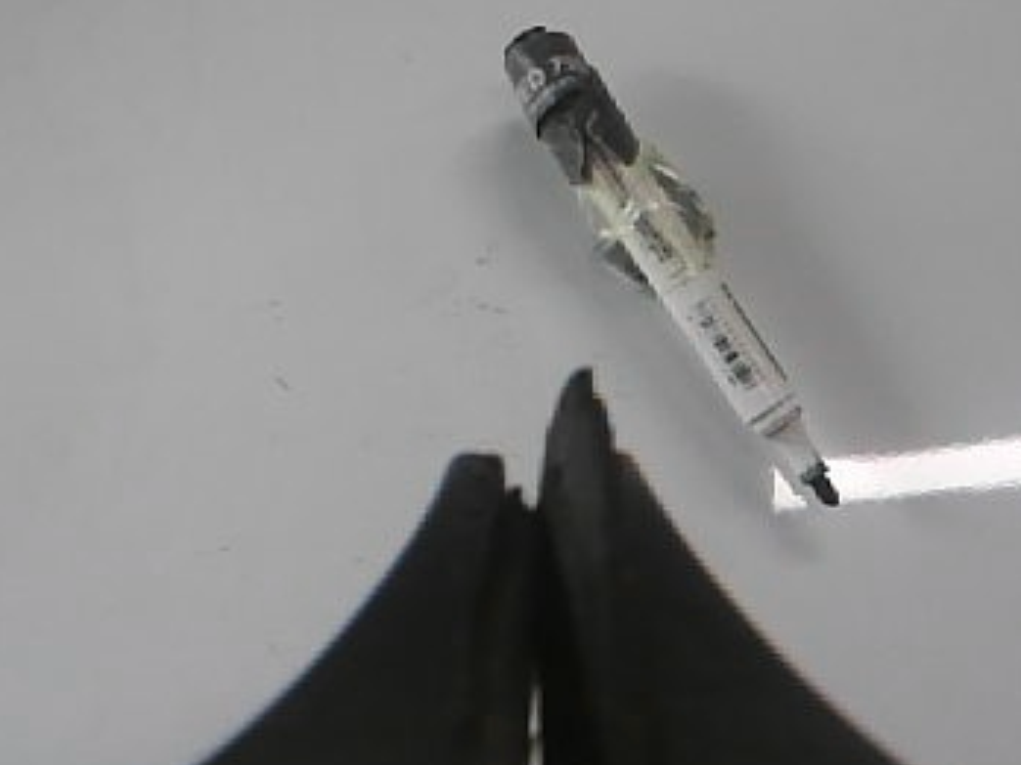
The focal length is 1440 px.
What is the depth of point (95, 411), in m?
0.379
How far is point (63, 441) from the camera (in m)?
0.378
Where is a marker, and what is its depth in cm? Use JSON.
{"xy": [652, 227], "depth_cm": 35.1}
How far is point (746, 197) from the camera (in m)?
0.375
